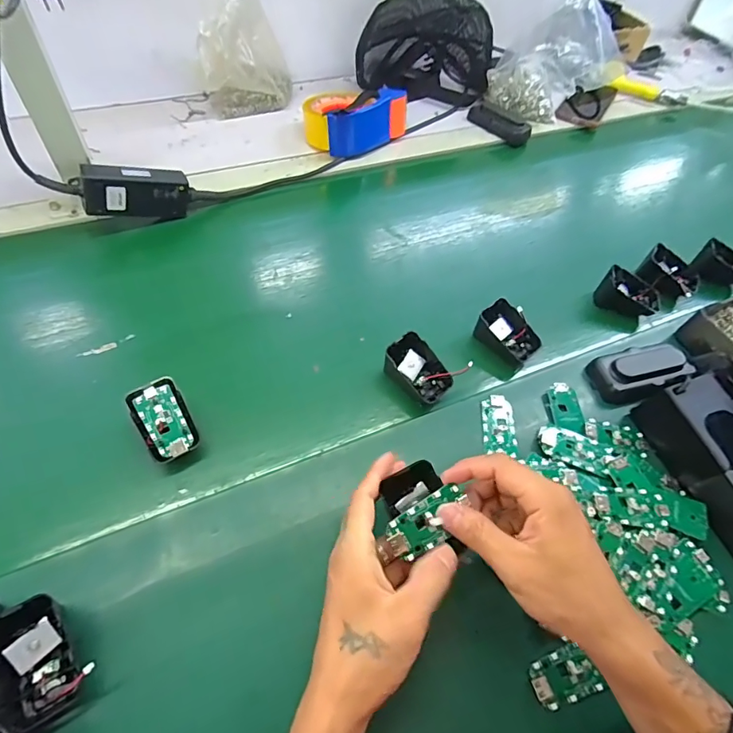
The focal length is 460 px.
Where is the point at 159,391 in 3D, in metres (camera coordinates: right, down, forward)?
(-0.183, 0.022, 0.400)

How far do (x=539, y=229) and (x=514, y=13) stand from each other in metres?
0.95

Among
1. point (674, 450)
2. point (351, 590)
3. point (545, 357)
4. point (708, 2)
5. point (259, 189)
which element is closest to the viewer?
point (351, 590)

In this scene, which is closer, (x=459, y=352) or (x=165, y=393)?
(x=165, y=393)

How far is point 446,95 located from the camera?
81.1 cm

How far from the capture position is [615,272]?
1.804ft

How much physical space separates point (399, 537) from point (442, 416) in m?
0.16

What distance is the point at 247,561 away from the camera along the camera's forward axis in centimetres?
36.0

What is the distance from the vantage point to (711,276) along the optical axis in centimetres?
59.7

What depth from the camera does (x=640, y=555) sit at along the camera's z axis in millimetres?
373

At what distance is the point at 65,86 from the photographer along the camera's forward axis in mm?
670

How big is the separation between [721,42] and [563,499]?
1.31 meters

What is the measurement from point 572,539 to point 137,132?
2.548 ft

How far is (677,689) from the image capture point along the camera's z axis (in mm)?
263

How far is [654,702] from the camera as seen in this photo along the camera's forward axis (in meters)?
0.27

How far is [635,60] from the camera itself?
91.9cm

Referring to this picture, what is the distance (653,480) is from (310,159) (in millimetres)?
593

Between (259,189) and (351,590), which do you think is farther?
(259,189)

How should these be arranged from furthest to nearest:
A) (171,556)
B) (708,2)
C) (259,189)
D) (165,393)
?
(708,2), (259,189), (165,393), (171,556)

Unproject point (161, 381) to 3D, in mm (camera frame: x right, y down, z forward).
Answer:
(-182, 13, 401)

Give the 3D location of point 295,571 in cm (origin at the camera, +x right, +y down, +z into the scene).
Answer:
(-5.6, 16.1, 36.2)

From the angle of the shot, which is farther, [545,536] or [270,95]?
[270,95]

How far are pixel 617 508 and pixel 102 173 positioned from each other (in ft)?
2.05
